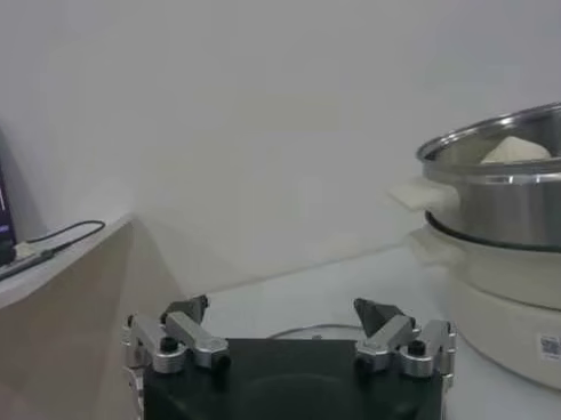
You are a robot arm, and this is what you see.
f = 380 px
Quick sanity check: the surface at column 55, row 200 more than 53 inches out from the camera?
no

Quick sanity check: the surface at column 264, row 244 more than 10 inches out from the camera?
yes

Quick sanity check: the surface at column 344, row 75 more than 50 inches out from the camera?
no

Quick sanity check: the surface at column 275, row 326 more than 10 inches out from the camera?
yes

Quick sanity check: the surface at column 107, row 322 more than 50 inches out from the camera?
no

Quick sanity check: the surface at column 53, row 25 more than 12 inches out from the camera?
yes

